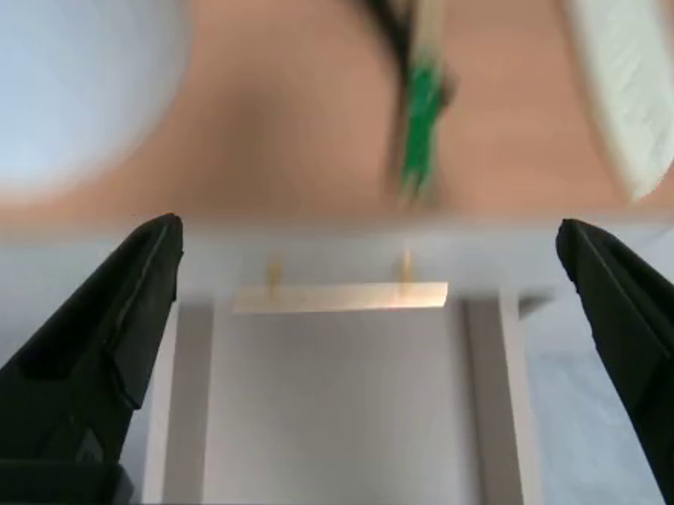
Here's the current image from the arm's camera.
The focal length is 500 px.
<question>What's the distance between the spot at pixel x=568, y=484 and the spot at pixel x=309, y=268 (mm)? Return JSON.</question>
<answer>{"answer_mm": 789}</answer>
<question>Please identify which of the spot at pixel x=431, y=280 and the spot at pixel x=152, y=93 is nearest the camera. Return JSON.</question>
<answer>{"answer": "spot at pixel x=152, y=93"}</answer>
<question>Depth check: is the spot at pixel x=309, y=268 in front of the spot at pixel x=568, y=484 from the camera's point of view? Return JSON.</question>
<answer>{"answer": true}</answer>
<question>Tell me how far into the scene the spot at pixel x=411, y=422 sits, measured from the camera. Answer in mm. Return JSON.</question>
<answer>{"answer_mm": 572}</answer>
